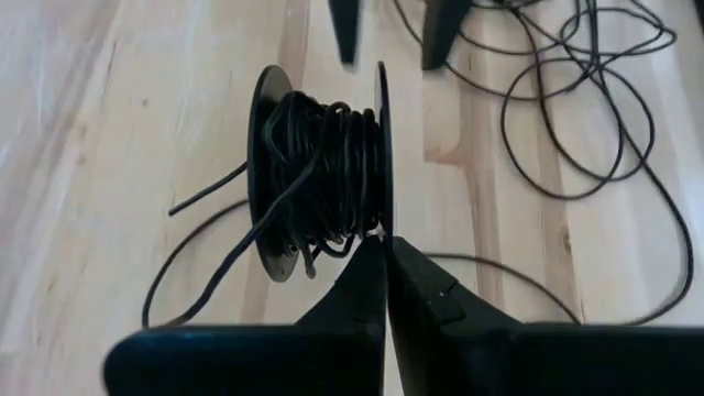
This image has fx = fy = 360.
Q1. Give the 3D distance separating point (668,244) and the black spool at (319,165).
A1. Roughly 9.1 inches in a straight line.

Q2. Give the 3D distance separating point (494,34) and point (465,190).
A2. Roughly 4.6 inches in a straight line.

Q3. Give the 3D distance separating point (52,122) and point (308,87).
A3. Roughly 5.1 inches in a straight line.

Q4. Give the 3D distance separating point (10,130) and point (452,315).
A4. Roughly 8.7 inches in a straight line.

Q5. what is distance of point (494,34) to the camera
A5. Somewhere near 9.3 inches.

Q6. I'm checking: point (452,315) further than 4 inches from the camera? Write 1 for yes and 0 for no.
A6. 0

